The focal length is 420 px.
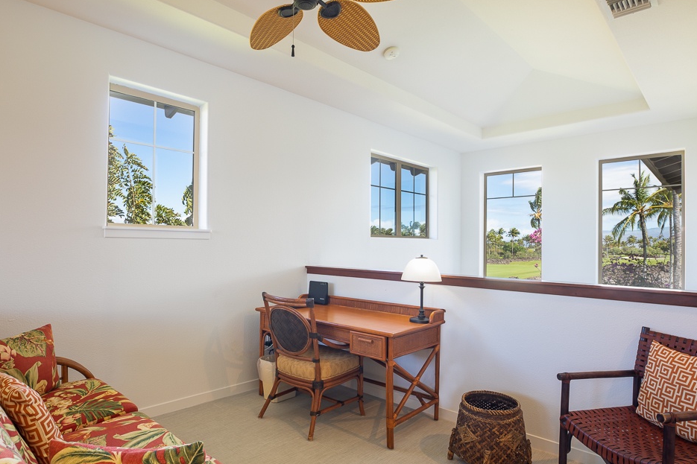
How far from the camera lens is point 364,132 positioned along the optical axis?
16.6ft

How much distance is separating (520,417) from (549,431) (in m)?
0.47

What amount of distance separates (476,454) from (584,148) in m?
4.57

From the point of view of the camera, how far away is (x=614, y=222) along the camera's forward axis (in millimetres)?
5357

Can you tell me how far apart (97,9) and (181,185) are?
1330mm

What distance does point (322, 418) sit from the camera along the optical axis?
3141mm

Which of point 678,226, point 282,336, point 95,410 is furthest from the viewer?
point 678,226

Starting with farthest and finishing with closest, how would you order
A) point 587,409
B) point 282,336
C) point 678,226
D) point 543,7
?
point 678,226, point 543,7, point 282,336, point 587,409

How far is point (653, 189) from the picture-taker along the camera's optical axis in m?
5.11

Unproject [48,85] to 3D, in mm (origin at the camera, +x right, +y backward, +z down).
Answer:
(-1984, -2755, -965)

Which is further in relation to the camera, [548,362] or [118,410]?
[548,362]

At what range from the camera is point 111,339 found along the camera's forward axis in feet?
9.74

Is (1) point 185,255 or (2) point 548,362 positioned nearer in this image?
(2) point 548,362

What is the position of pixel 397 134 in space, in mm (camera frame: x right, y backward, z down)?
(628, -5527, -1258)

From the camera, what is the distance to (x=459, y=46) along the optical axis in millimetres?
4116

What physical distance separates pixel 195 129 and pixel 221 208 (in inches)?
27.6

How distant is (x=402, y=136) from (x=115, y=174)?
3566 mm

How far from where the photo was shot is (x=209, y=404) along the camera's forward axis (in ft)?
11.2

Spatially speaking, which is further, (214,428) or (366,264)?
(366,264)

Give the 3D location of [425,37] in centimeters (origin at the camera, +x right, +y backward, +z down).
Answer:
(68, -387, -174)

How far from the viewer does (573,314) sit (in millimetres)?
2568

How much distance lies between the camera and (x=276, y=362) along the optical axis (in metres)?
3.21

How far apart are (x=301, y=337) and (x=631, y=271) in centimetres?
447
